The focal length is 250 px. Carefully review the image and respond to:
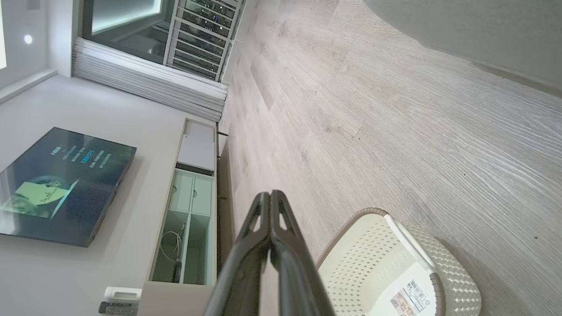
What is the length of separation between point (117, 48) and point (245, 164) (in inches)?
120.24

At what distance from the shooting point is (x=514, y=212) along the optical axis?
1.310 feet

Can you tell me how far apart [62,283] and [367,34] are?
5.766 ft

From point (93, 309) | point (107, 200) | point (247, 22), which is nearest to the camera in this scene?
point (93, 309)

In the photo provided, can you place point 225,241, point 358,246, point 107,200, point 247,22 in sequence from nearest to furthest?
point 358,246
point 107,200
point 225,241
point 247,22

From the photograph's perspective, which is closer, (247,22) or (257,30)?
(257,30)

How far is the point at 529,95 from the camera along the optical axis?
415mm

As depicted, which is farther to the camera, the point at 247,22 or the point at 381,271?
the point at 247,22

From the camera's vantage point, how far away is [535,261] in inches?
14.24

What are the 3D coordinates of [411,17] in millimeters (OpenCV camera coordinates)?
(153, -166, 302)

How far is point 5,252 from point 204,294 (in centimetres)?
104.4

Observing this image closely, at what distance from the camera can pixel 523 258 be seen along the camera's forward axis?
37.6 centimetres

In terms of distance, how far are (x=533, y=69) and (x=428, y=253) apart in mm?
269

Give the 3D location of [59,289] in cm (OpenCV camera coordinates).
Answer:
(-107.4, 64.0, 113.6)

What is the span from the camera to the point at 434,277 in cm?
34.5

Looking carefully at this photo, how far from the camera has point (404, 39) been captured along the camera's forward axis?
2.315 feet

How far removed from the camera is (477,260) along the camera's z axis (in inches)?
16.86

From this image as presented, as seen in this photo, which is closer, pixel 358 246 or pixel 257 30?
pixel 358 246

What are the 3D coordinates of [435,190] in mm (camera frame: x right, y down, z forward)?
(316, 67, 528)

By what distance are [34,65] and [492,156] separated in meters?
4.113

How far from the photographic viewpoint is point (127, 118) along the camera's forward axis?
2.782 m

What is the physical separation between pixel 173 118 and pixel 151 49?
1268mm

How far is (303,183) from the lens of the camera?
3.431 ft
